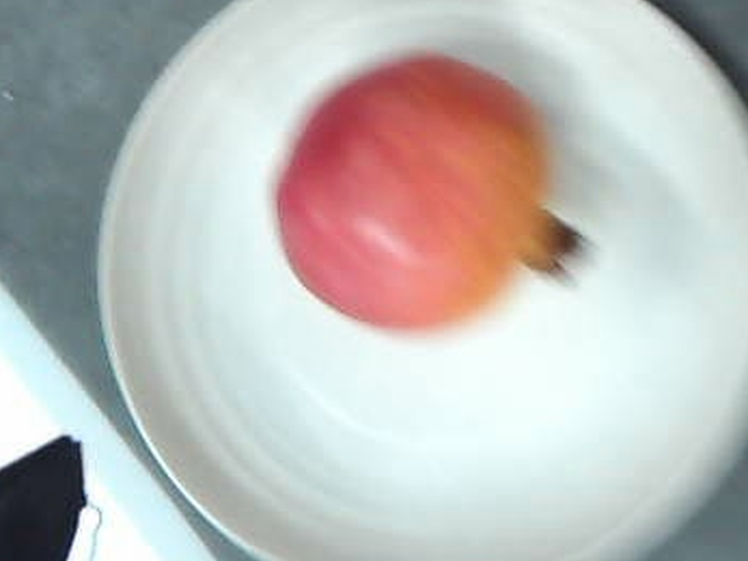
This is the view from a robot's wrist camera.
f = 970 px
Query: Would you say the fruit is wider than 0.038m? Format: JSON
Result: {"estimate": true}
